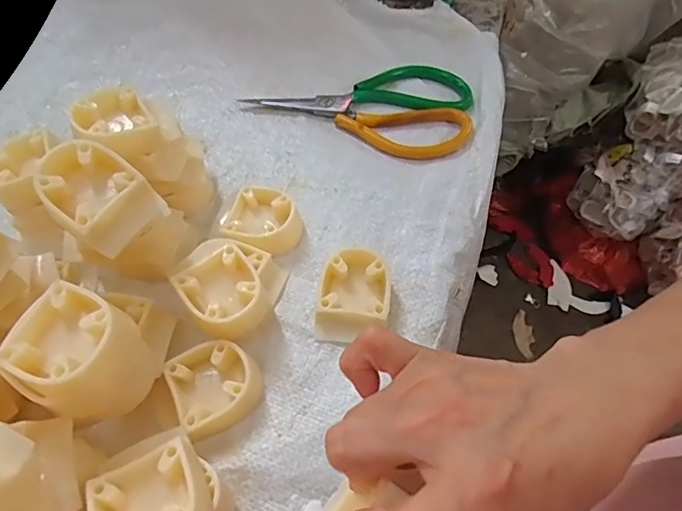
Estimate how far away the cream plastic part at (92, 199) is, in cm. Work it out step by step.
Endpoints: (54, 147), (132, 239)
Actual size ≈ 6.8 cm
Size in pixels = √((132 − 54)² + (239 − 147)²) = 121 px
Focal length ≈ 500 px
Distance = focal length × actual size ÷ size in pixels = 500 × 6.8 ÷ 121 = 28.1 cm
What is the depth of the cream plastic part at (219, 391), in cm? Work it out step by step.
Endpoints: (175, 407), (260, 369)
Actual size ≈ 5.4 cm
Size in pixels = √((260 − 175)² + (407 − 369)²) = 93 px
Distance = focal length × actual size ÷ size in pixels = 500 × 5.4 ÷ 93 = 29.0 cm
